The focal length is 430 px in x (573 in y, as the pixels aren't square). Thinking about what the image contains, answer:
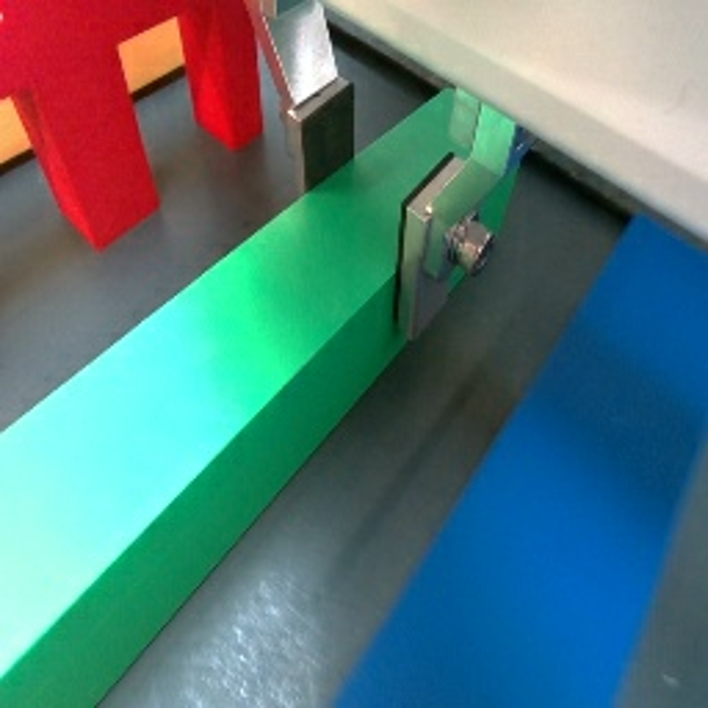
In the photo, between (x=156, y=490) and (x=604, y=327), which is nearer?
(x=156, y=490)

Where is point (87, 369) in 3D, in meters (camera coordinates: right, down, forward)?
(-0.067, 0.003, 0.111)

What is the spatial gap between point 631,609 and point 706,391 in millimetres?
54

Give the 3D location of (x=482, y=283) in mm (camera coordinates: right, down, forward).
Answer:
(56, -22, 176)

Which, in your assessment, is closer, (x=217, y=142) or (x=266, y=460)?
(x=266, y=460)

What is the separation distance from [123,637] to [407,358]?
0.106 metres

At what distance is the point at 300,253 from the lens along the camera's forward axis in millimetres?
134

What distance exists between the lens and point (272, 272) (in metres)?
0.130

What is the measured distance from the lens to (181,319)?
0.393ft

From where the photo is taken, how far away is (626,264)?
0.131 metres

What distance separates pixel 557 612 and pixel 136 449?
95mm

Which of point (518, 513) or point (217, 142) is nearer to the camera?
point (518, 513)

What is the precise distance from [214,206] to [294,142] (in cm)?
6.6

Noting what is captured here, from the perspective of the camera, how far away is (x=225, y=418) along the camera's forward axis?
0.350 ft

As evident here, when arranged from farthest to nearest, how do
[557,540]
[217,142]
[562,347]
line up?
[217,142] > [562,347] > [557,540]

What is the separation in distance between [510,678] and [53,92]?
0.574 ft

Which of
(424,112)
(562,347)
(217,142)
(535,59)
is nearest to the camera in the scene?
(535,59)

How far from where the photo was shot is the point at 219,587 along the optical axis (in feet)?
0.383

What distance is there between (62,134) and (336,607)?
0.478ft

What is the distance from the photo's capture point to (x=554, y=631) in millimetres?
81

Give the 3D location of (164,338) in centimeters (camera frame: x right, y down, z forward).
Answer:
(-4.9, -0.3, 11.6)

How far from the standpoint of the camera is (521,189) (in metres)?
0.208

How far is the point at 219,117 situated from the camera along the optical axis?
0.204 metres
